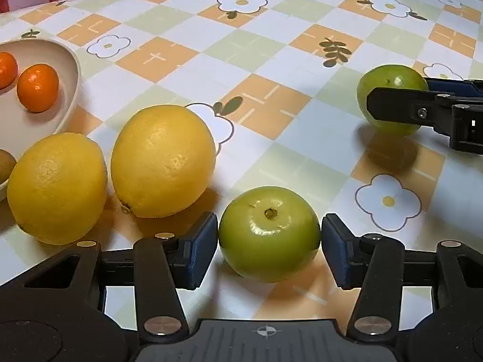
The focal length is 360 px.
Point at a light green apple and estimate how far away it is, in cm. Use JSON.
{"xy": [268, 228], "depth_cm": 13.8}
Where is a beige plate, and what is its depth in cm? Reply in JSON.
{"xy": [11, 129], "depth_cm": 22.5}
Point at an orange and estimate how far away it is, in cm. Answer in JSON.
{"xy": [37, 82], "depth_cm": 22.1}
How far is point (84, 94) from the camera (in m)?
0.26
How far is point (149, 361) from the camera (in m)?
0.05
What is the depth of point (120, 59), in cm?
29.8
